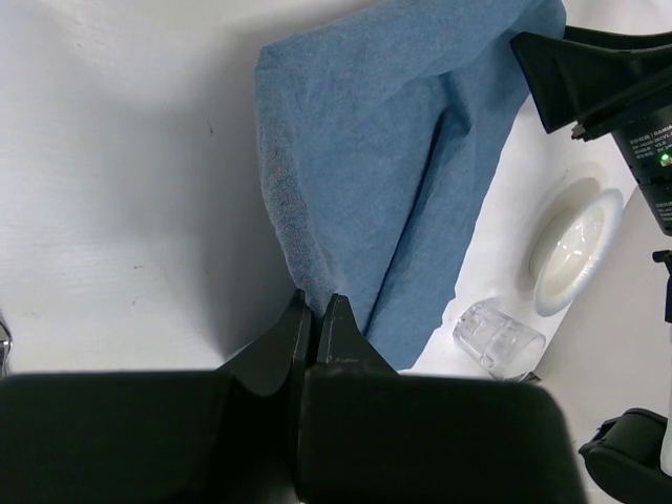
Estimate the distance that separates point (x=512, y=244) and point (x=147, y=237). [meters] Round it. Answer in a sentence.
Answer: Measured point to point, point (x=512, y=244) and point (x=147, y=237) are 0.45 m apart.
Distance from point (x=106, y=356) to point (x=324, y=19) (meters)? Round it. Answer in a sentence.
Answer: A straight line from point (x=324, y=19) to point (x=106, y=356) would be 0.26 m long.
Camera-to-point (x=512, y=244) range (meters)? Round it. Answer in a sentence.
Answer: From the lens, point (x=512, y=244) is about 0.54 m away.
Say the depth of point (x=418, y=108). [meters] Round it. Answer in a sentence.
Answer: In this image, the depth of point (x=418, y=108) is roughly 0.32 m.
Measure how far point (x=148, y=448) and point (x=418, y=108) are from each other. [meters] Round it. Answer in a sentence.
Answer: Point (x=148, y=448) and point (x=418, y=108) are 0.33 m apart.
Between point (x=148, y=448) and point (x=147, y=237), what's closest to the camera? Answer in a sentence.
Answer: Comparing point (x=148, y=448) with point (x=147, y=237), the nearer to the camera is point (x=148, y=448).
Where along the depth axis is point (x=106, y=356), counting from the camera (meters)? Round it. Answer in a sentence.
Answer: Seen from the camera, point (x=106, y=356) lies at a depth of 0.27 m.
